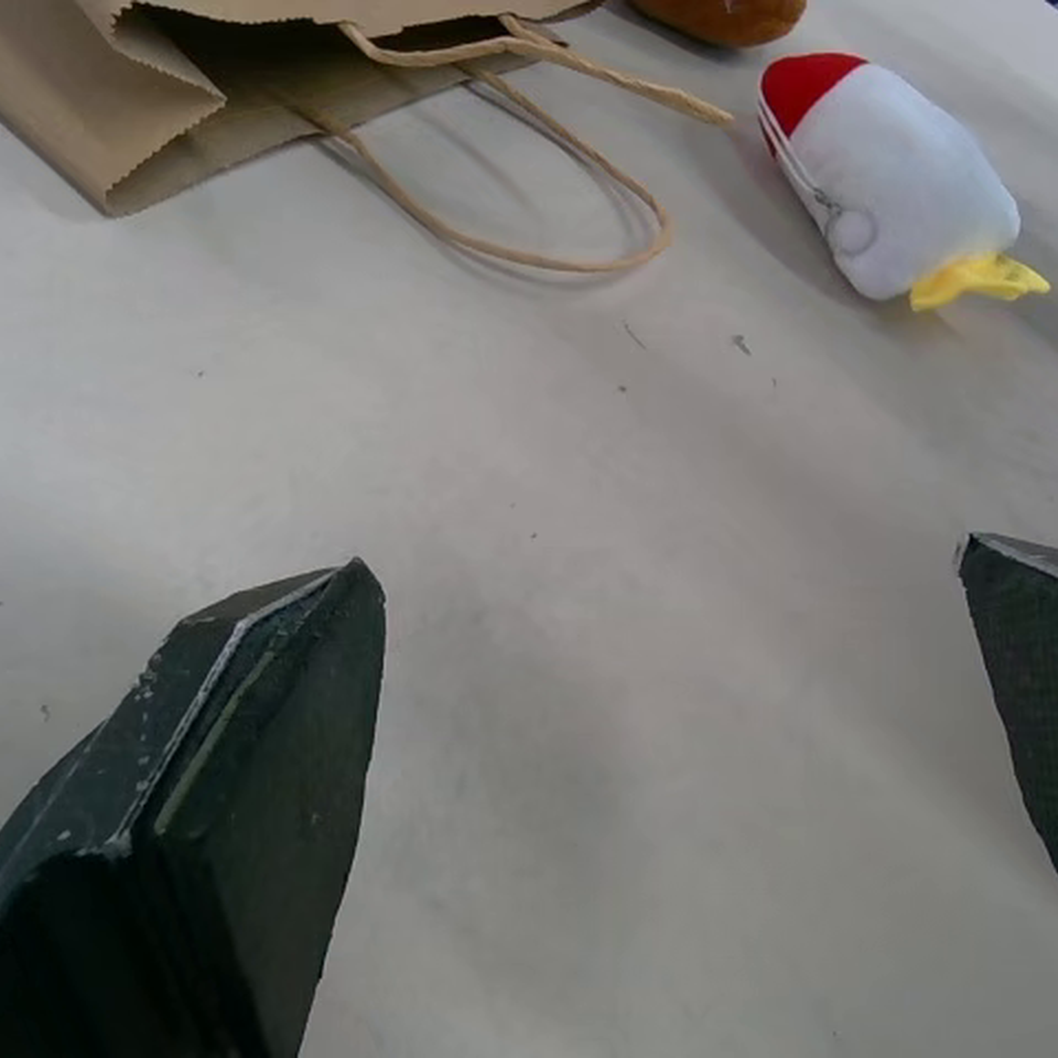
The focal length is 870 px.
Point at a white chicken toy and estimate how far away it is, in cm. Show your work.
Pixel: (902, 192)
Opposite edges: (823, 54), (960, 293)
Apparent span = √((960 - 823)² + (293 - 54)²) = 275 px
Physical span ≈ 9.6 cm
Depth = focal length × physical span / apparent span = 870 × 9.6 / 275 = 30.4 cm
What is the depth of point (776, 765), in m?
0.165
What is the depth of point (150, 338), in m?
0.170
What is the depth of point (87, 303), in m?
0.170
